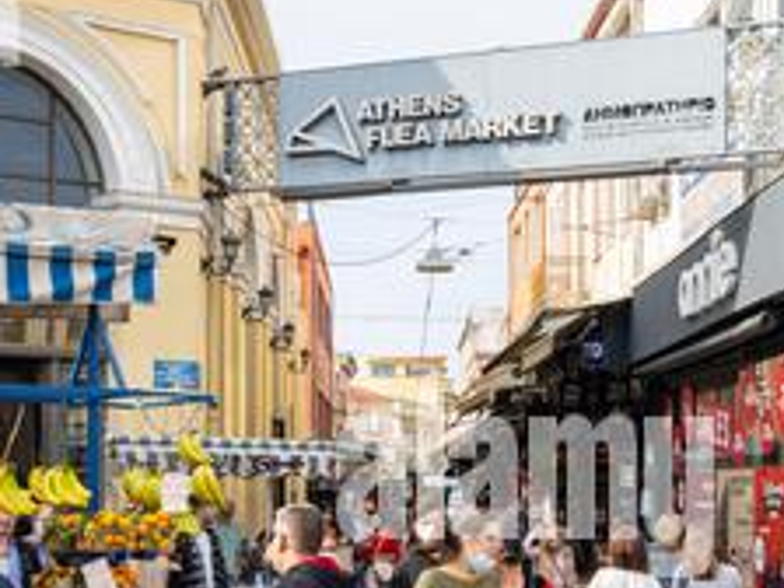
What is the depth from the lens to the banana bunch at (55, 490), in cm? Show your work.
Edge pixels: (28, 489), (88, 489)
Real span across the view ≈ 31.3 cm
Span in pixels = 88 - 28 = 60 px
Focal length ≈ 1580 px
Depth = focal length * real span / span in pixels = 1580 * 31.3 / 60 = 824.2 cm
